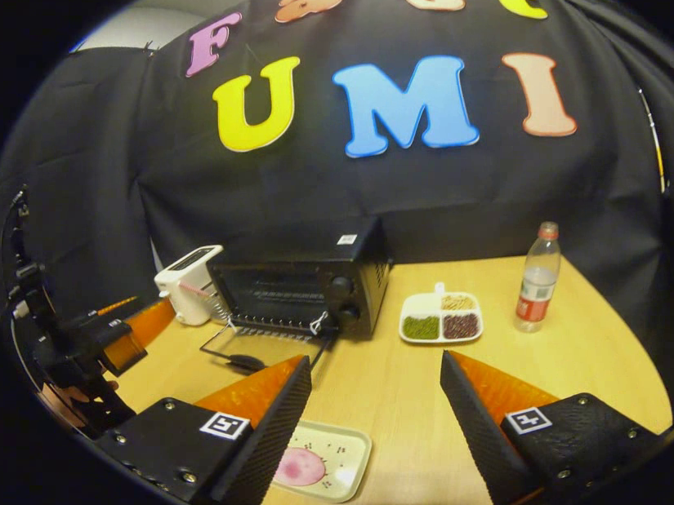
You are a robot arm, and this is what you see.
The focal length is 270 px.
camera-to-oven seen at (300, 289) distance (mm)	515
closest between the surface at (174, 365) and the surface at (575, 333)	surface at (575, 333)
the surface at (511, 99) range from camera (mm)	396
